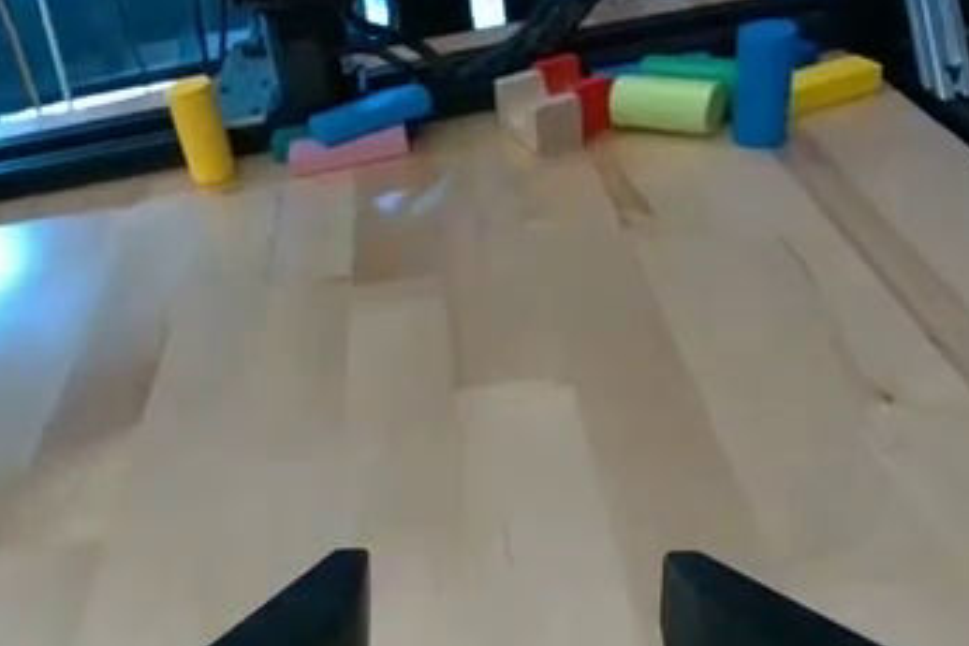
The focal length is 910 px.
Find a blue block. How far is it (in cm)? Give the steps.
Position in the image: (386, 108)
Edges: (309, 134), (427, 95)
Apparent span = √((427 - 309)² + (134 - 95)²) = 124 px
Real span ≈ 7.8 cm
Depth = focal length · real span / apparent span = 910 · 7.8 / 124 = 57.2 cm
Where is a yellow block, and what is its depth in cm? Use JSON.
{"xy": [841, 80], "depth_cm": 51.2}
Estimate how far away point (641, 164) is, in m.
0.50
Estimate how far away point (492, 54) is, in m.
0.58
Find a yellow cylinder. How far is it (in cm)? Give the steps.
Position in the image: (198, 124)
Edges: (185, 78), (216, 183)
Apparent span = √((216 - 185)² + (183 - 78)²) = 109 px
Real span ≈ 6.4 cm
Depth = focal length · real span / apparent span = 910 · 6.4 / 109 = 53.4 cm
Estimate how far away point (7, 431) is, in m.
0.41
